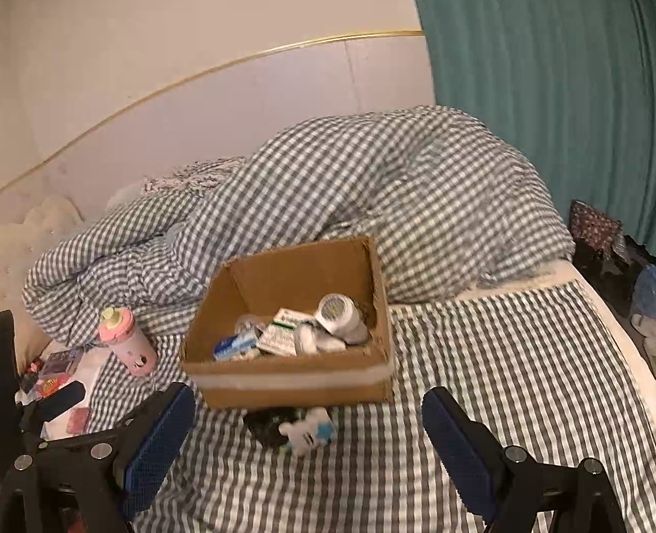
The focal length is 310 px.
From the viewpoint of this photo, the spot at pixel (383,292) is 0.38 metres away.
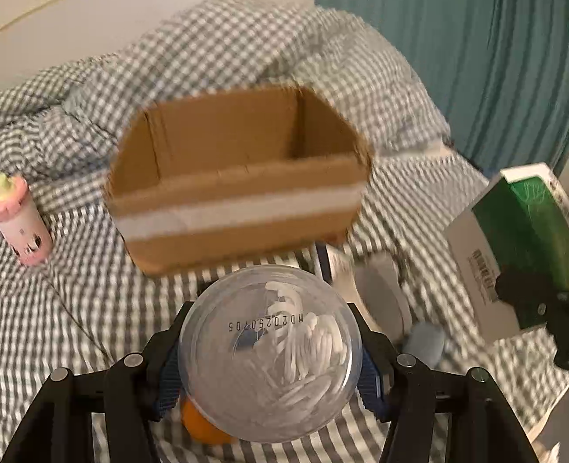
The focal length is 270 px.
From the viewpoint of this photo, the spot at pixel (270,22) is 0.34 metres away.
